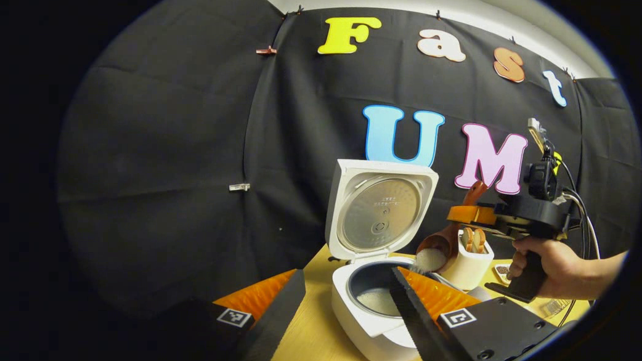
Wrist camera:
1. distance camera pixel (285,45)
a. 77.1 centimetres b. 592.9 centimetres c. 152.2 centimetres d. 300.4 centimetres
a
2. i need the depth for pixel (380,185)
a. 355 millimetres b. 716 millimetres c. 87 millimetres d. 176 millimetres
a
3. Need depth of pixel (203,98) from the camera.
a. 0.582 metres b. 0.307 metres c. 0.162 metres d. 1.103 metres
a
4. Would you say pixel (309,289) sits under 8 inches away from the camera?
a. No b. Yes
a
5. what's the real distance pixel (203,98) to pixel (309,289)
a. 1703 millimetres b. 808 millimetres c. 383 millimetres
b
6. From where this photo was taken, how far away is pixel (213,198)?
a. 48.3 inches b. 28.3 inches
b
